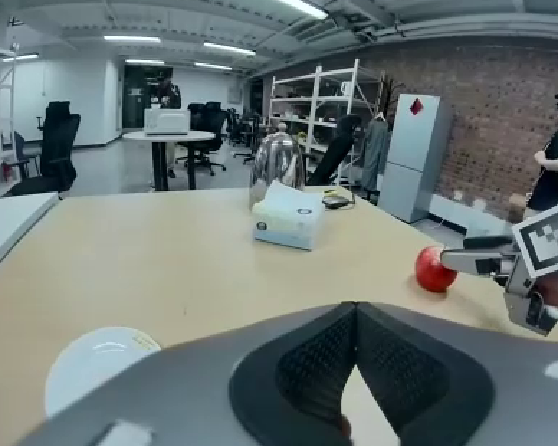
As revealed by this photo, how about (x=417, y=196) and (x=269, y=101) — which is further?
(x=269, y=101)

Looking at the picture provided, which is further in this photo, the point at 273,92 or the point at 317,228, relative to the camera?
the point at 273,92

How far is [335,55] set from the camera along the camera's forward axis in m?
3.454

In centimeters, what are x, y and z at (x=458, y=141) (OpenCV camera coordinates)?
(209.1, -97.8, 188.9)

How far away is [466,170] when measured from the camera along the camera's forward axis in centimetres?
187.1

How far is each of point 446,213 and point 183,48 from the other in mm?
7133

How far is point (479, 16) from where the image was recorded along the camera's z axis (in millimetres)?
956

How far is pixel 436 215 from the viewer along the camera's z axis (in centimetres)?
233.4

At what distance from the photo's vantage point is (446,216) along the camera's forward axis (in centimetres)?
220.6

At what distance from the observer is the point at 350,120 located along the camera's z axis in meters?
1.205

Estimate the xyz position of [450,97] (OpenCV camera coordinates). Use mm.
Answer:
(2006, -1564, 1818)

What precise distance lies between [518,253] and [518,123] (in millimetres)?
2612

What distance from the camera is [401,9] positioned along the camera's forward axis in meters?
1.796

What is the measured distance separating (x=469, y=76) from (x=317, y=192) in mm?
2649

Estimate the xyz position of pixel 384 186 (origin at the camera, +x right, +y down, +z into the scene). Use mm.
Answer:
(1290, -452, 2437)

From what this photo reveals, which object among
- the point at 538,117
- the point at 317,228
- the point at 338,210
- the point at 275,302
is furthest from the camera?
the point at 538,117

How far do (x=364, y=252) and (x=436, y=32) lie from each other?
3094 millimetres

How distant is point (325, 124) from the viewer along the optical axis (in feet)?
10.625

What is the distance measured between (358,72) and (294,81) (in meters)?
1.737

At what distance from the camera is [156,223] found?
0.520 m

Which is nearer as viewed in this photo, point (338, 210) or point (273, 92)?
point (338, 210)

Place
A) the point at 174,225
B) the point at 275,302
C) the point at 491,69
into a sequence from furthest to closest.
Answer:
the point at 491,69 > the point at 174,225 > the point at 275,302

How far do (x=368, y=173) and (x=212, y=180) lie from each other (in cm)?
228.1
